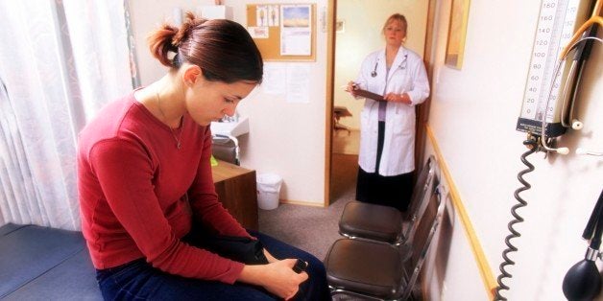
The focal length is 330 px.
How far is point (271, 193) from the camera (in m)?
2.803
